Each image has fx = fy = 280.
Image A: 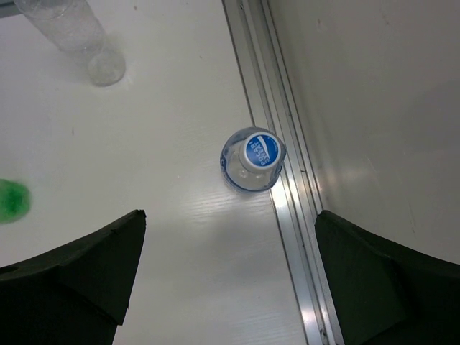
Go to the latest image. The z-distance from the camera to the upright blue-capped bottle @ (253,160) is 8 inches.
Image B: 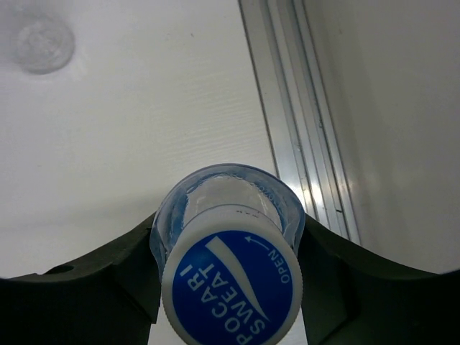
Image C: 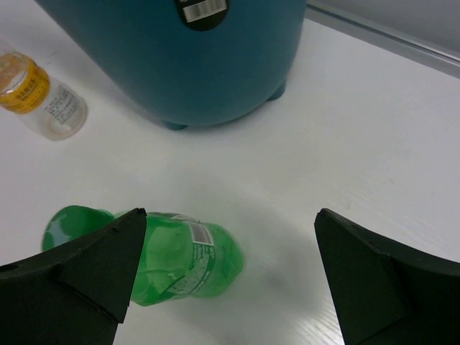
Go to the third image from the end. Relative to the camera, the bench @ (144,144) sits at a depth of 17 inches.
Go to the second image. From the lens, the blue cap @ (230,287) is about 3 inches away.
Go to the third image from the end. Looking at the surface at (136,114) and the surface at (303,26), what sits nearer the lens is the surface at (303,26).
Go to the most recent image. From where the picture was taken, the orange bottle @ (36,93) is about 11 inches away.
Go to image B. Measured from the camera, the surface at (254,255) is 3 inches away.
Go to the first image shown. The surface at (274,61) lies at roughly 18 inches from the camera.
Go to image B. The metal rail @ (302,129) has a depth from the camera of 11 inches.
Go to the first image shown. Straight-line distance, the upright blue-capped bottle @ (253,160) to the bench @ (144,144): 10 inches.
